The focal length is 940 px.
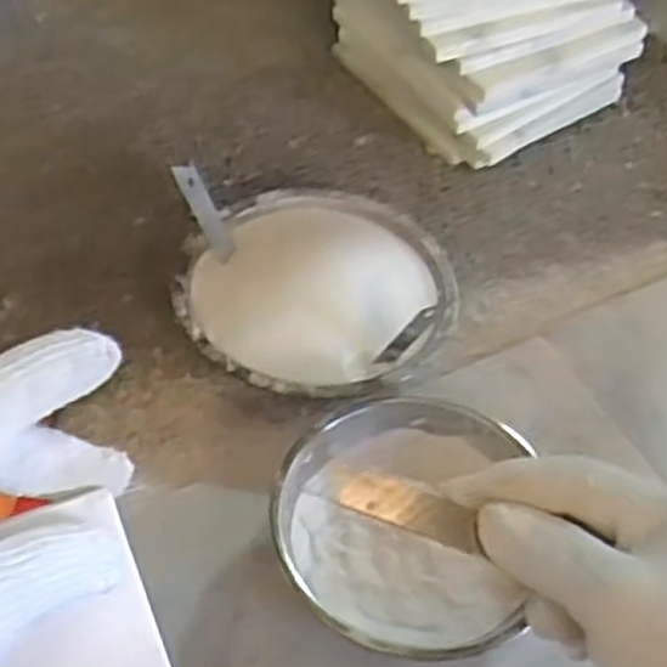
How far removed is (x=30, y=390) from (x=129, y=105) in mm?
496

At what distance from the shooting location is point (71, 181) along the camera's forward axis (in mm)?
687

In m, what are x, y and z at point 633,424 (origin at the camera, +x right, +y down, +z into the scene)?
(0.184, 0.058, 0.582)

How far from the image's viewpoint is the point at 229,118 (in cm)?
74.2

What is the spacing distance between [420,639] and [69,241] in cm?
36.3

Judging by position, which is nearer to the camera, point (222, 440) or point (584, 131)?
point (222, 440)

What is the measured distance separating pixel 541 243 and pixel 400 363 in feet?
0.629

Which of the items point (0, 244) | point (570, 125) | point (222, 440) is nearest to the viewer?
point (222, 440)

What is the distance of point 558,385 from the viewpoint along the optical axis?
0.598m

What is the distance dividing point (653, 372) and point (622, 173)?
0.640 ft

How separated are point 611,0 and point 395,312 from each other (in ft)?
1.015

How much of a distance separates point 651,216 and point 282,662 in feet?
1.452

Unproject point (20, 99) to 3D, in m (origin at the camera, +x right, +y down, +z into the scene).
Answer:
(-0.230, -0.165, 0.740)

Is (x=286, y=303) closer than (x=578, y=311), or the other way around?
(x=286, y=303)

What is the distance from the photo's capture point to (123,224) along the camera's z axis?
662 millimetres

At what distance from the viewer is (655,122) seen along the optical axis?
2.634ft

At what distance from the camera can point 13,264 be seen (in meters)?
0.636

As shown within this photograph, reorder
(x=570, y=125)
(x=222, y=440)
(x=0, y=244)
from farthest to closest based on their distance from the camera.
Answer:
(x=570, y=125), (x=0, y=244), (x=222, y=440)

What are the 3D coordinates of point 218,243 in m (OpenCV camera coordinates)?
(-0.069, -0.050, 0.588)

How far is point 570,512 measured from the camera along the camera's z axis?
1.111 feet

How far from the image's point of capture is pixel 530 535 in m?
0.331

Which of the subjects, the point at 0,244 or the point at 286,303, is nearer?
the point at 286,303

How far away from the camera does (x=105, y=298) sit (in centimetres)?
62.5
